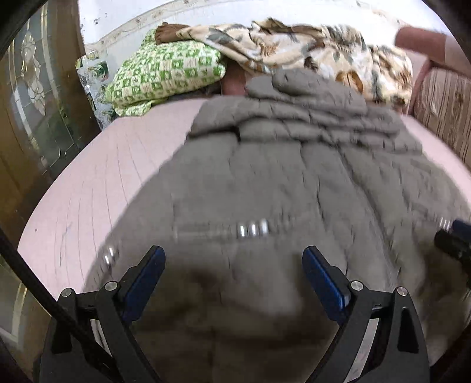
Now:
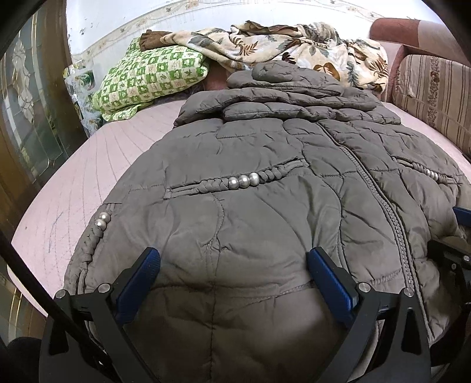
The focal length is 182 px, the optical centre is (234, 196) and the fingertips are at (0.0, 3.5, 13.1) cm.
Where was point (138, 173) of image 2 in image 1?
[146, 204]
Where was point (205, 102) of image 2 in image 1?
[219, 118]
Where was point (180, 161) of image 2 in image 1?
[190, 196]
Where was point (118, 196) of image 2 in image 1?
[126, 229]
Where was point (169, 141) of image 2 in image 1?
[180, 165]
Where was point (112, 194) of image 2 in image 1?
[120, 225]
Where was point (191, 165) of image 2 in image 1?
[200, 203]
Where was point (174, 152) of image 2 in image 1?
[184, 182]
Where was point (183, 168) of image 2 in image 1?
[192, 207]
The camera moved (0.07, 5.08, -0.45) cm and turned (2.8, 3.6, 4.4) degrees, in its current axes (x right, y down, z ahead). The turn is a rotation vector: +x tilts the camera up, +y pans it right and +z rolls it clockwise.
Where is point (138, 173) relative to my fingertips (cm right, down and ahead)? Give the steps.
Same point in image 1: (146, 204)
Lens distortion: too large to triangulate
Depth ≈ 17.7 cm
Right of the camera ≈ -10.5 cm
Down from the camera ≈ -2.6 cm
From the fingertips = (right, down, depth) - fingertips = (-10.5, -2.6, 17.7) - (0.0, 3.5, 13.1) = (-10.5, -6.1, 4.6) cm
Would the fingertips close on that exact spot? no
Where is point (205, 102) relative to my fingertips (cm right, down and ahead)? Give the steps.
Same point in image 1: (219, 118)
Lens distortion: too large to triangulate
Depth ≈ 28.4 cm
Right of the camera ≈ -5.1 cm
Down from the camera ≈ -16.4 cm
From the fingertips = (right, down, depth) - fingertips = (-5.1, -16.4, 28.4) - (0.0, 3.5, 13.1) = (-5.1, -19.9, 15.3) cm
Would the fingertips close on that exact spot? no
